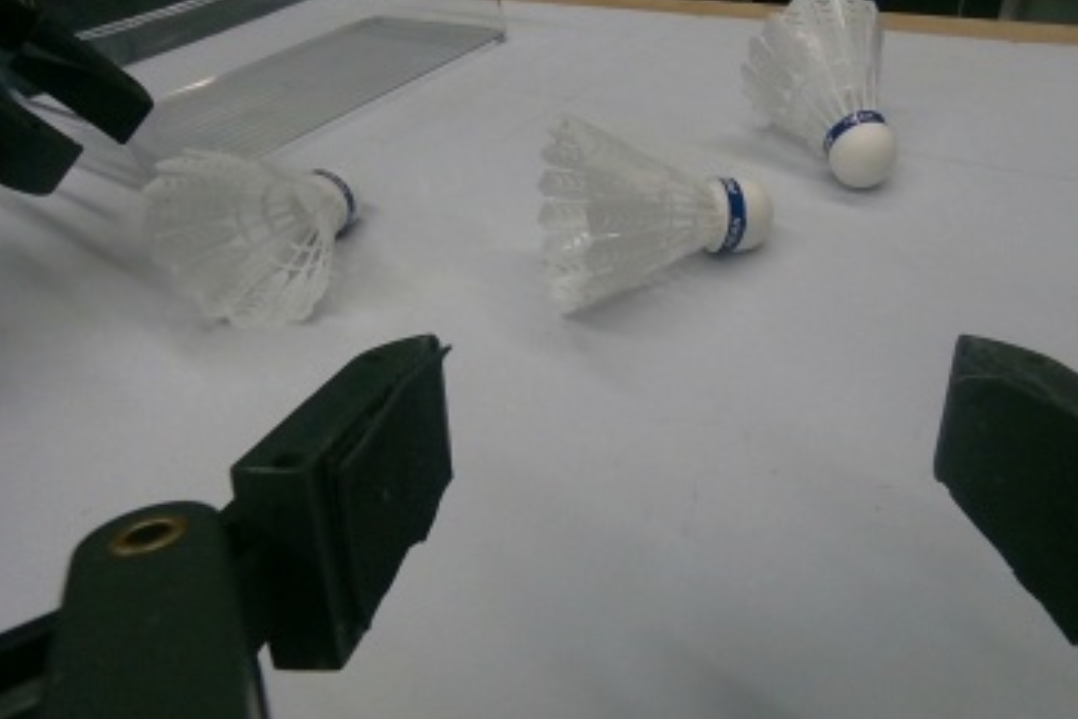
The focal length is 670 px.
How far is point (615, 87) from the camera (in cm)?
37.3
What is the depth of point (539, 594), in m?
0.152
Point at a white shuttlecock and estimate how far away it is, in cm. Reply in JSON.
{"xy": [247, 219], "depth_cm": 23.8}
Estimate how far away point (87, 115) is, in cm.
24.9
